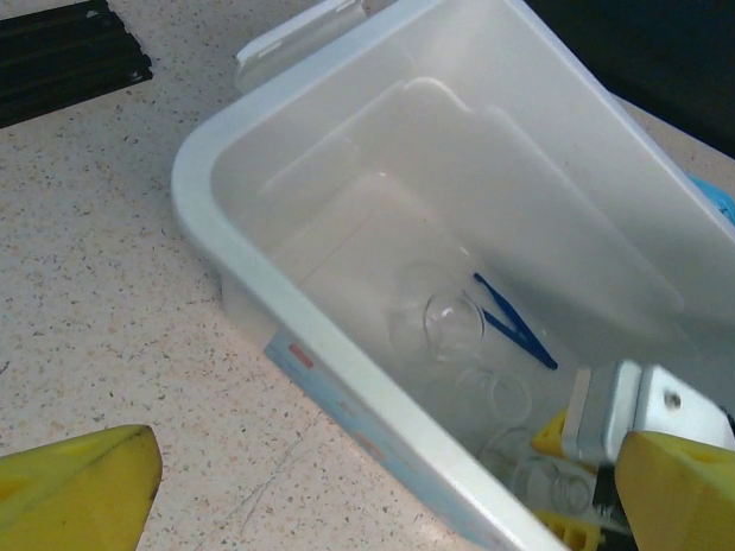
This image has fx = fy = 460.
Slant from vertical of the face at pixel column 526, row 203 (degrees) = 3
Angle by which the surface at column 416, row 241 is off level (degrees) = 1
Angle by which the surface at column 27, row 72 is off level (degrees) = 10
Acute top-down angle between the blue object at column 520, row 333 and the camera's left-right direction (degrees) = 40
